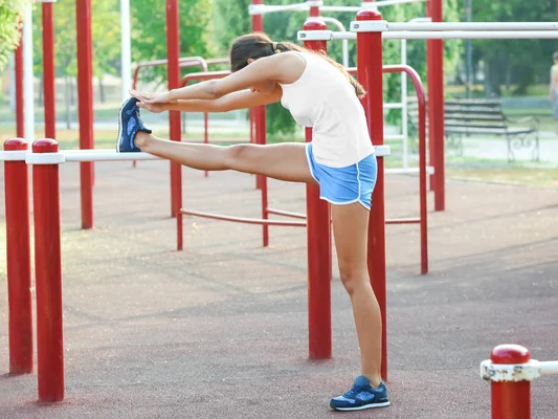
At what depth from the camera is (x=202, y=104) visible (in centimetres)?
673

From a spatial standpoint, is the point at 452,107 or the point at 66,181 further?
the point at 452,107

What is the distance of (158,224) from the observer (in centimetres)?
1547

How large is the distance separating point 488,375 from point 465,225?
39.6 ft

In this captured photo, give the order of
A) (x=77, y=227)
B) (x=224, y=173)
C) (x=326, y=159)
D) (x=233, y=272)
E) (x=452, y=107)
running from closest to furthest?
(x=326, y=159), (x=233, y=272), (x=77, y=227), (x=224, y=173), (x=452, y=107)

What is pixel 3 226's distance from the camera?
1524 cm

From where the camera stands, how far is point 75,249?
1320cm

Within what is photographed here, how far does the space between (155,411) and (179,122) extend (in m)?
7.02

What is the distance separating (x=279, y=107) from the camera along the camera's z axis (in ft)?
96.8

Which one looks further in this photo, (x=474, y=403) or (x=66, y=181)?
(x=66, y=181)

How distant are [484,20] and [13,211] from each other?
152ft

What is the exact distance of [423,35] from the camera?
289 inches

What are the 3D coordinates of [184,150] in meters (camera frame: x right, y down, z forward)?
(-0.39, -0.24, 6.66)

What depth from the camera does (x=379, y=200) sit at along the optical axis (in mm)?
6862

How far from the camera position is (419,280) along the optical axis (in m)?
11.1

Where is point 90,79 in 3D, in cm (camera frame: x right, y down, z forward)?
(-171, -118, 1475)

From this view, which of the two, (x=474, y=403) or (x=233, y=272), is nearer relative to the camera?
(x=474, y=403)

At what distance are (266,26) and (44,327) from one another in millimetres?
25453

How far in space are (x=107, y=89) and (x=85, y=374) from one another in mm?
65684

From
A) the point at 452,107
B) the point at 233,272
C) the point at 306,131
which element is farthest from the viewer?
the point at 452,107

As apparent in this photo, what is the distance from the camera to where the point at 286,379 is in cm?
707

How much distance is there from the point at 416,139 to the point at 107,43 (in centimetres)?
1044

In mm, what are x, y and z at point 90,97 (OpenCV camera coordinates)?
(-1738, -1028, 14993)
